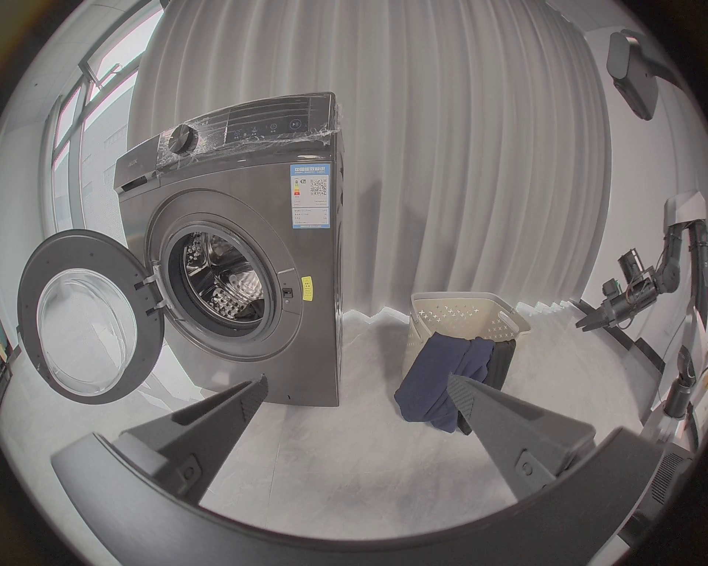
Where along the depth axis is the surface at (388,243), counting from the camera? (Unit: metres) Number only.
0.931
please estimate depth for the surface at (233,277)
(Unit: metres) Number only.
0.700
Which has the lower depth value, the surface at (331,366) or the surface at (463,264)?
surface at (331,366)
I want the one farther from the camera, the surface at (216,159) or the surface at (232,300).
surface at (232,300)
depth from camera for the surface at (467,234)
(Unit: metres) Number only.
0.878
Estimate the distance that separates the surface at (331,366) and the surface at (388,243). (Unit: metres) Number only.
0.654
